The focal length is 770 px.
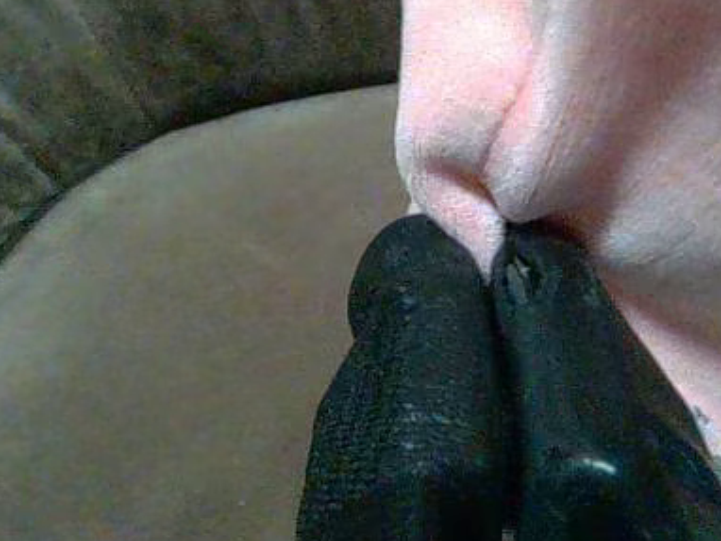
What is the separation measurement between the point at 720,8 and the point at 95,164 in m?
0.550

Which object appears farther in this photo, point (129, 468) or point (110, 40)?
point (110, 40)

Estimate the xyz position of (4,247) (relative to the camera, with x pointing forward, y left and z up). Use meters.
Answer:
(0.524, 0.233, 0.016)

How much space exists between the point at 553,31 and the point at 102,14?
0.498m

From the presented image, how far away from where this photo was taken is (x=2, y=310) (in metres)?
0.486

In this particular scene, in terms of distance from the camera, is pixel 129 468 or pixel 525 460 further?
pixel 129 468

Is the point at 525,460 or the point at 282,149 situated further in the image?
the point at 282,149

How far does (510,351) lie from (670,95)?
0.027 m

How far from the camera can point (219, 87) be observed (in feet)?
1.842

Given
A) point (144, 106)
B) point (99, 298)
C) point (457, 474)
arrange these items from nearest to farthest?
point (457, 474), point (99, 298), point (144, 106)

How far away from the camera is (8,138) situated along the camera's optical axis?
0.505 meters

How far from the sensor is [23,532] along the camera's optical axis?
376 mm

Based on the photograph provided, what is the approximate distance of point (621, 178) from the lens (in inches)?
2.88

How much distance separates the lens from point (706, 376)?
9.9cm

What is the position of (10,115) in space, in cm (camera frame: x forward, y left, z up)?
(50.1, 22.2, 9.9)

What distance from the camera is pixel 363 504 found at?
0.059 meters

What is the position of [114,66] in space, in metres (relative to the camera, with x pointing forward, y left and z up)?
(0.528, 0.167, 0.139)

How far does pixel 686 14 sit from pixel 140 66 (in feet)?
1.715

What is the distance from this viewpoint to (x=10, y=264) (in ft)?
1.691

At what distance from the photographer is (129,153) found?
56.9 centimetres

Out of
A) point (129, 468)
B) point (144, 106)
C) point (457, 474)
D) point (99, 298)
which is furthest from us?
point (144, 106)

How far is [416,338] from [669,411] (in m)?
0.022
